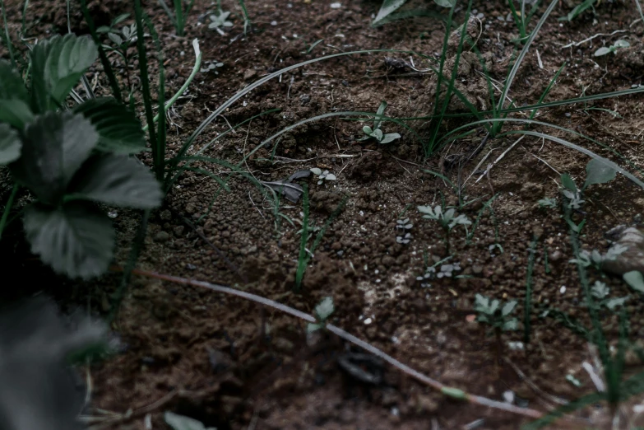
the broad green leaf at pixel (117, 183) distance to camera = 18.0 inches.
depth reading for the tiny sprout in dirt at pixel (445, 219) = 20.9 inches.
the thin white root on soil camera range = 19.0 inches.
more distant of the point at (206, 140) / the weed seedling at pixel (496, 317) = The point at (206, 140).
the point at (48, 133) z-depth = 18.0 inches.
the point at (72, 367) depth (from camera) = 18.1 inches.
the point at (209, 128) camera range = 24.1 inches.
